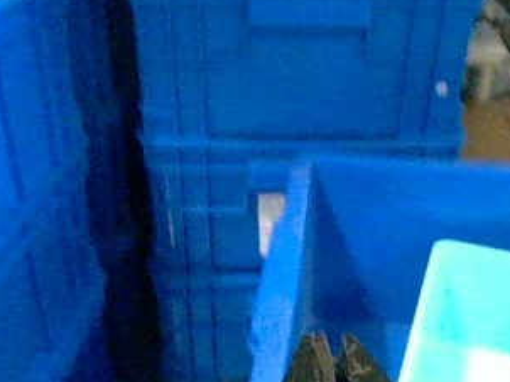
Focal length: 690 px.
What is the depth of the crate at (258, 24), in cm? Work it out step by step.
True size ≈ 29.8 cm
Edge pixels: (135, 20), (471, 31)
Size in pixels = √((471 − 135)² + (31 − 20)²) = 336 px
Depth = focal length × true size / size in pixels = 690 × 29.8 / 336 = 61.2 cm
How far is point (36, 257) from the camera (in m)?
0.562
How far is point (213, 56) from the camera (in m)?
0.609
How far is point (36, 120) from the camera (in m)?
0.542
